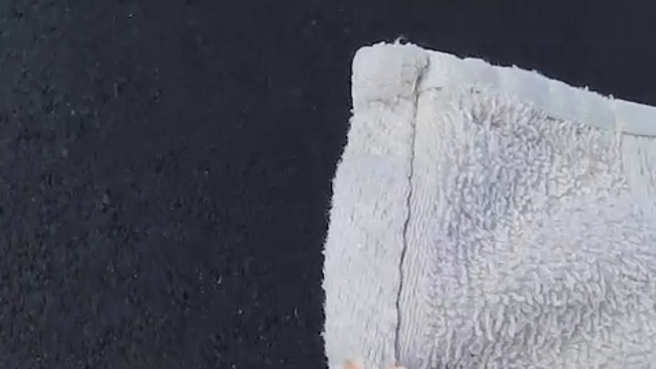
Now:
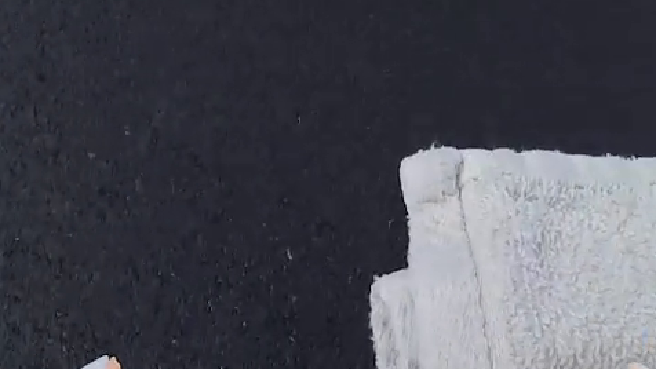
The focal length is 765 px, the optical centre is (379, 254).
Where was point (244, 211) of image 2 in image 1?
out of view
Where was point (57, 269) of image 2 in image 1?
out of view
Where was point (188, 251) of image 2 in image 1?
out of view
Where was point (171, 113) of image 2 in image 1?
out of view
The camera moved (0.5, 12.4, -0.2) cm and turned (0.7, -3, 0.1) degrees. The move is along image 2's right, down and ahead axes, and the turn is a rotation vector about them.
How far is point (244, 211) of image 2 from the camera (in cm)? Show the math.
Same point in image 1: out of view, so can't triangulate
Depth ≈ 16.8 cm
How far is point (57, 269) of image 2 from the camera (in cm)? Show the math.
Same point in image 1: out of view, so can't triangulate
Depth ≈ 16.1 cm
